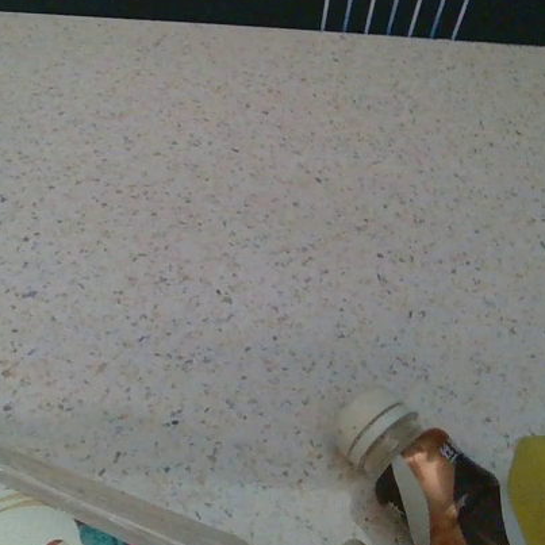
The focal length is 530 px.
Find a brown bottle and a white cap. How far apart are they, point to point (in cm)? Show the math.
Brown bottle: pixel (448, 498), depth ~ 17.9 cm
White cap: pixel (367, 418), depth ~ 20.5 cm
Offset in the image plane ~ 3.0 cm
Depth offset = 20.5 - 17.9 = 2.6 cm
Straight-line distance = sqrt(offset in the image plane**2 + depth offset**2) = sqrt(3.0**2 + 2.6**2) = 4.0 cm
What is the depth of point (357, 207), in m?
0.32
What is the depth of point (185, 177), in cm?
32.8
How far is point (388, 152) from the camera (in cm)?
35.0
